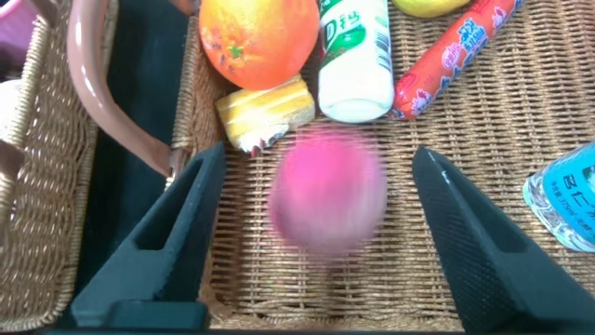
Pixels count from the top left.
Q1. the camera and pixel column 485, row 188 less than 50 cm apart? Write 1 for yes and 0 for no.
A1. 1

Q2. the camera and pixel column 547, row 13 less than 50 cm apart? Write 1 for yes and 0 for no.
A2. 1

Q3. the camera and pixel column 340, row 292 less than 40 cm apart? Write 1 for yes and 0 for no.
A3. 1

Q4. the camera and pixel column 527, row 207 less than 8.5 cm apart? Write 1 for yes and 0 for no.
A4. 0

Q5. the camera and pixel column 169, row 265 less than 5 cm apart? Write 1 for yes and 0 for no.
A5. 0

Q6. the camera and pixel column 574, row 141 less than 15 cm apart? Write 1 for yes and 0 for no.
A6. 0

